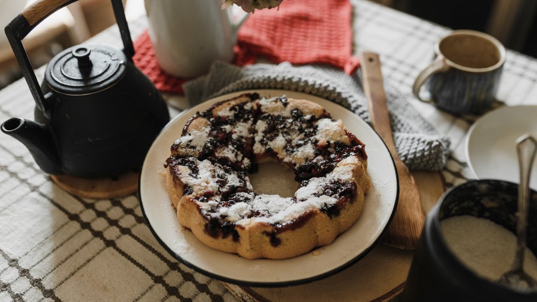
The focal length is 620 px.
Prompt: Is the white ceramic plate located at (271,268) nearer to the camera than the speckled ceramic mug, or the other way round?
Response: white ceramic plate

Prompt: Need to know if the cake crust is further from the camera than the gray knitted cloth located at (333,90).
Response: no

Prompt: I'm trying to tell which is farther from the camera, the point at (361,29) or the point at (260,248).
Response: point at (361,29)

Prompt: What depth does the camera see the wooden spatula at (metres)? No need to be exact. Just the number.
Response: 0.70

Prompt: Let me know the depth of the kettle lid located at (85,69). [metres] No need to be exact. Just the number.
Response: 0.68

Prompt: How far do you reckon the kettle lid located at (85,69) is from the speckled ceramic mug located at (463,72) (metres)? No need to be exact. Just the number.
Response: 0.45

